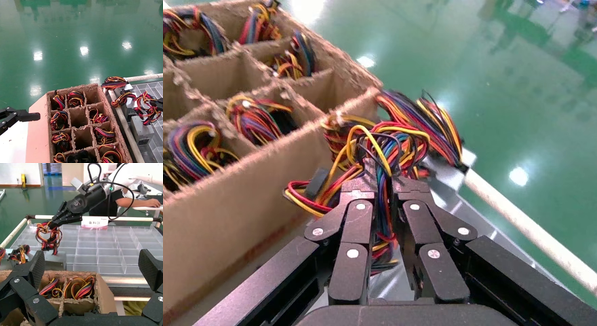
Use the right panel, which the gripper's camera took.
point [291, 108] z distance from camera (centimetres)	36.3
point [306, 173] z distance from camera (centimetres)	34.3
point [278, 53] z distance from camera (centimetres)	43.0
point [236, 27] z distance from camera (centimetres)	43.1
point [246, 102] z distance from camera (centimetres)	28.9
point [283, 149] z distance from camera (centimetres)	28.7
